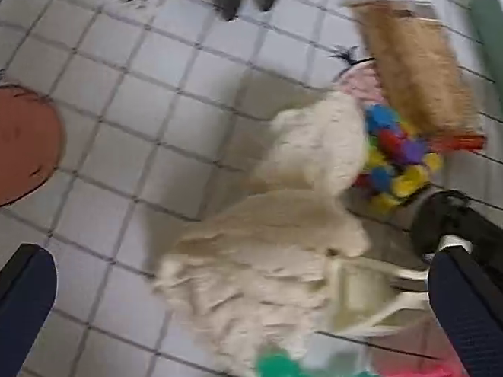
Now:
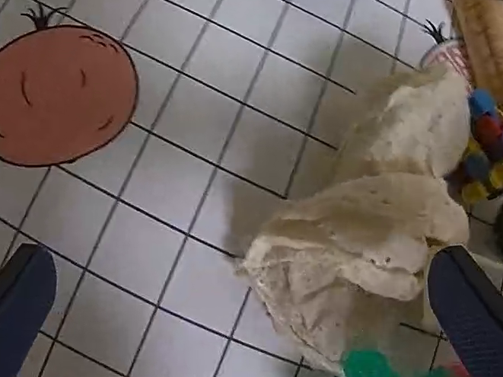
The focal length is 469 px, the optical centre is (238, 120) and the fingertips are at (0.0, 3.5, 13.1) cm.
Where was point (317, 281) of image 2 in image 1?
[220, 294]
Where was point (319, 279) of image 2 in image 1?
[222, 292]
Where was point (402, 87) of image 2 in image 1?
[284, 112]
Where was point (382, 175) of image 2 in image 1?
[269, 193]
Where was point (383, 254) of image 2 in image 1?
[273, 265]
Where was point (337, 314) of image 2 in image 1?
[242, 324]
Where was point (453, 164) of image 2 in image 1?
[348, 177]
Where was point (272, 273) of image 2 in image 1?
[183, 290]
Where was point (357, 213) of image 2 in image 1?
[248, 229]
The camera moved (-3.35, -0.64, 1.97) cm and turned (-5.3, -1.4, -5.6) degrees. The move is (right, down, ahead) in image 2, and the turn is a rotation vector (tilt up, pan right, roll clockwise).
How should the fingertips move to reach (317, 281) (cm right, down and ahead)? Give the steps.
In image 1: (220, 294)
Lens distortion: small
Without the rotation = (220, 294) rotated by (5.3, 1.4, 5.6) degrees = (218, 244)
Disparity in x = 218 - 317 = -99 px
Pixels from centre = 218 - 238 = -20 px
Depth = (focal length × move right - pixels from centre × move ahead) / disparity = (469 × (-3.35) - (-20) × 1.97) / (-99) = (-1571.15 - (-39.4)) / (-99) = -1531.75 / (-99) = 15.5 cm
Right of the camera ≈ 2.7 cm
Down from the camera ≈ 5.6 cm
From the fingertips = (right, down, depth) - fingertips = (2.7, 5.6, 15.5) - (0.0, 3.5, 13.1) = (2.7, 2.1, 2.4) cm
Between the fingers? no
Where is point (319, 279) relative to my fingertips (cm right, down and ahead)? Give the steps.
In image 1: (222, 292)
Lens distortion: small
Without the rotation = (222, 292) rotated by (5.3, 1.4, 5.6) degrees = (220, 242)
Disparity in x = 220 - 319 = -99 px
Pixels from centre = 220 - 238 = -18 px
Depth = (focal length × move right - pixels from centre × move ahead) / disparity = (469 × (-3.35) - (-18) × 1.97) / (-99) = (-1571.15 - (-35.46)) / (-99) = -1535.69 / (-99) = 15.5 cm
Right of the camera ≈ 2.8 cm
Down from the camera ≈ 5.5 cm
From the fingertips = (right, down, depth) - fingertips = (2.8, 5.5, 15.5) - (0.0, 3.5, 13.1) = (2.8, 2.0, 2.4) cm
Between the fingers? no
